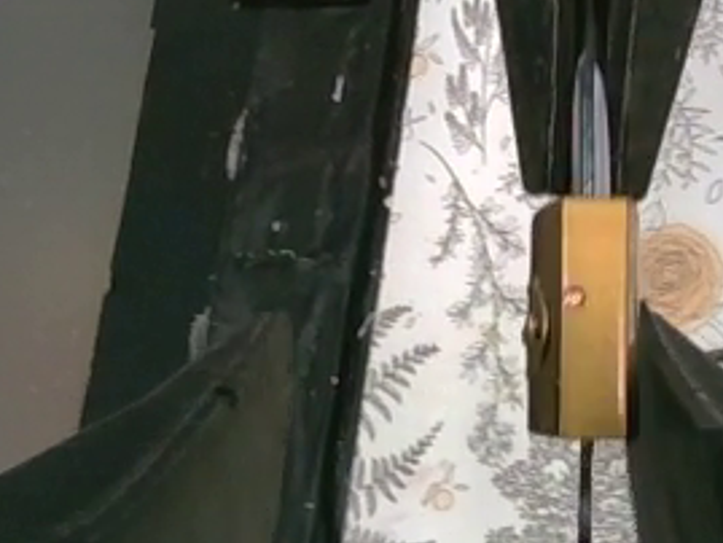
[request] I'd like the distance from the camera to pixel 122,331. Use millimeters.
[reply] 472 mm
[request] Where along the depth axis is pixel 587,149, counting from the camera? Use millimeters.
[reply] 120 mm
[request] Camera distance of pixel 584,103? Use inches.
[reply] 4.7 in
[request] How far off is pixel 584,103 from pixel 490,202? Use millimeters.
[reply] 291 mm
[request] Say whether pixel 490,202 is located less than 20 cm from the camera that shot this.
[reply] No
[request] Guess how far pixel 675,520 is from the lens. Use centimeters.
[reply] 10.0 cm
